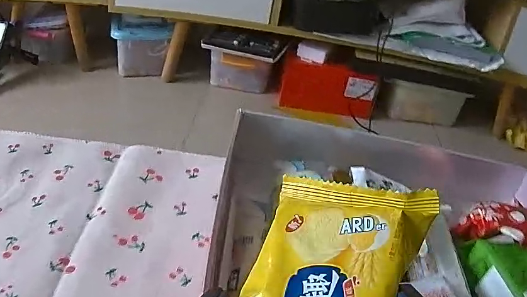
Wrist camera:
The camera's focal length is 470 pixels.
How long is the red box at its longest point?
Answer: 231 mm
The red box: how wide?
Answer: 121 mm
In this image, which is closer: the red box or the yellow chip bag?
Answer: The yellow chip bag
